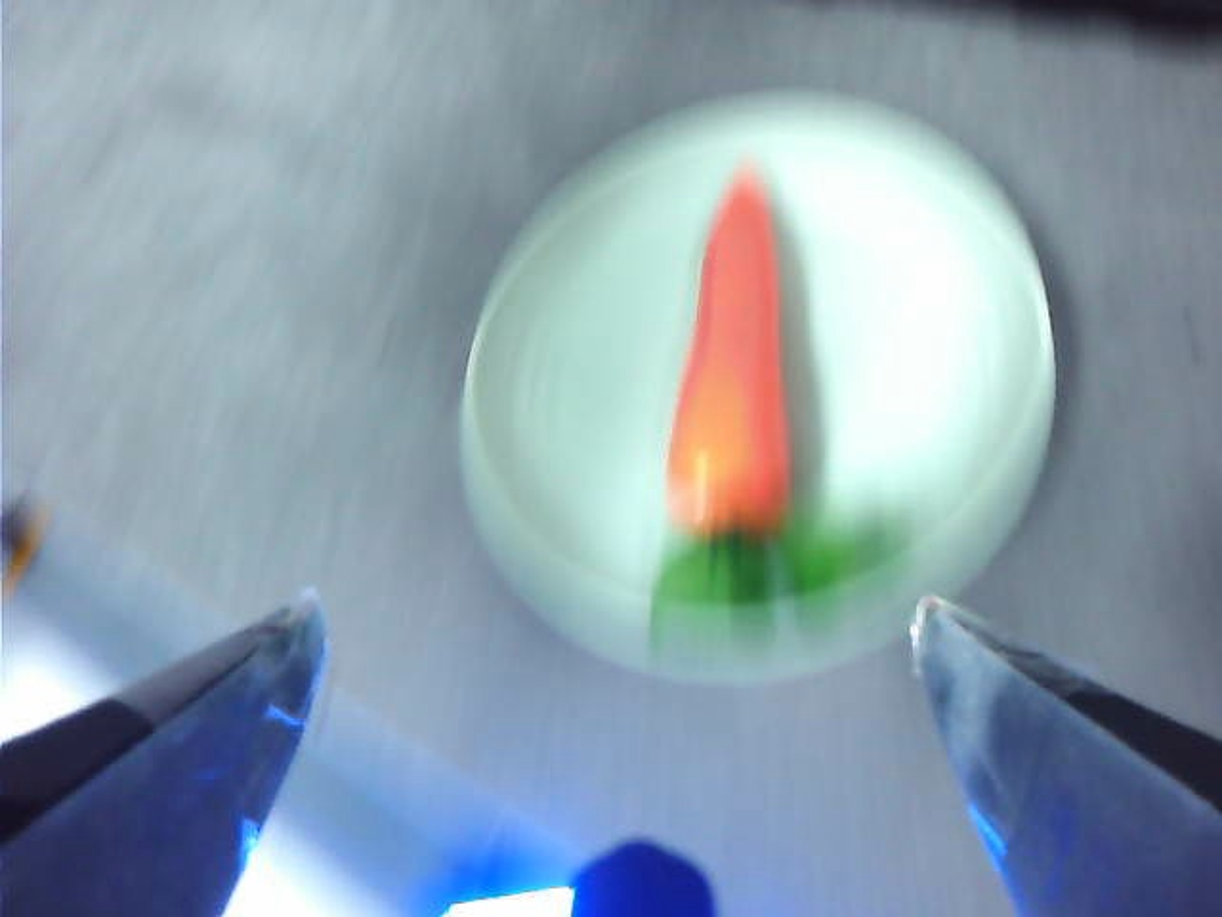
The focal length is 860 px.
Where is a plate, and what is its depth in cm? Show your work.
Pixel: (919, 325)
Endpoints: (461, 429), (1052, 350)
Size in the image = √((1052 − 461)² + (429 − 350)²) = 596 px
Physical size ≈ 21.4 cm
Distance from the camera = focal length × physical size / size in the image = 860 × 21.4 / 596 = 30.9 cm
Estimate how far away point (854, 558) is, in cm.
27.3
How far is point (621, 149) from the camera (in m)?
0.361
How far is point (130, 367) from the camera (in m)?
0.431
